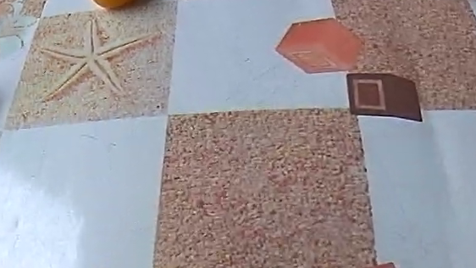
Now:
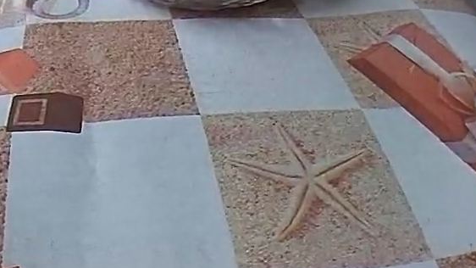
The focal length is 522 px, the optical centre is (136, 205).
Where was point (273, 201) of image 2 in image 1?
out of view
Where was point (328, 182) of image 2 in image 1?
out of view
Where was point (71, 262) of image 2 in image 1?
[439, 261]
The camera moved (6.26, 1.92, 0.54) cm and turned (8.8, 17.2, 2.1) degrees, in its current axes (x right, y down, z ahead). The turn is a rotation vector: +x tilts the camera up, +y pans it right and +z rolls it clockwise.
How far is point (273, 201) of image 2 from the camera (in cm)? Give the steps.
Same point in image 1: out of view, so can't triangulate
Depth ≈ 15.1 cm
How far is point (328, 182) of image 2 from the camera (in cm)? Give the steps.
Same point in image 1: out of view, so can't triangulate
Depth ≈ 15.6 cm
